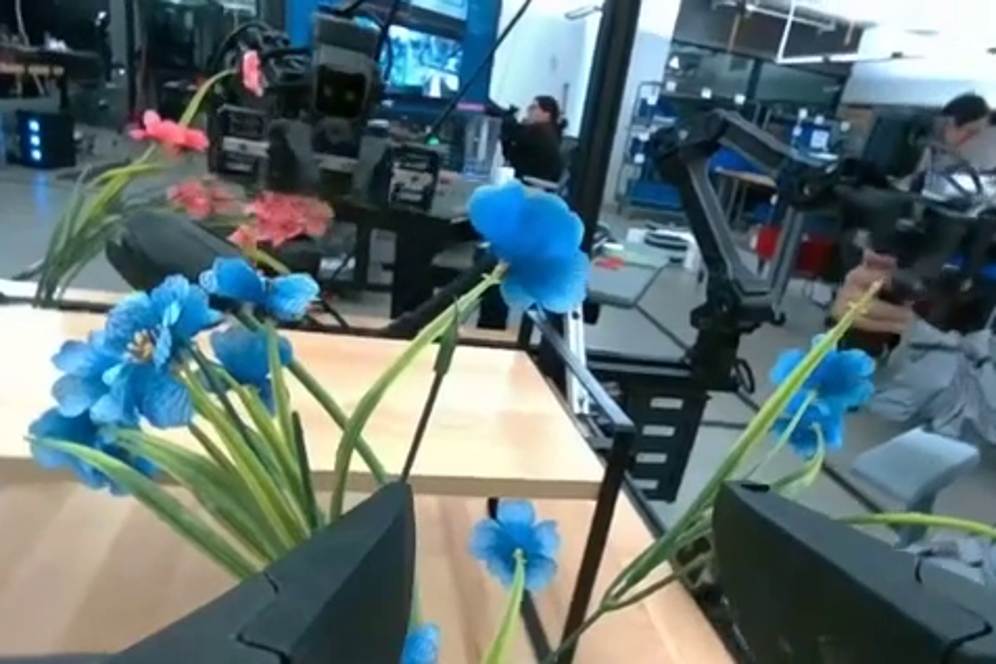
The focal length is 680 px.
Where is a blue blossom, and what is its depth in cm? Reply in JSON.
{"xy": [529, 228], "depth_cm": 17.1}
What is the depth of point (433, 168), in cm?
60.7
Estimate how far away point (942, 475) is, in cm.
94.7
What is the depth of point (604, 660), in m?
0.445
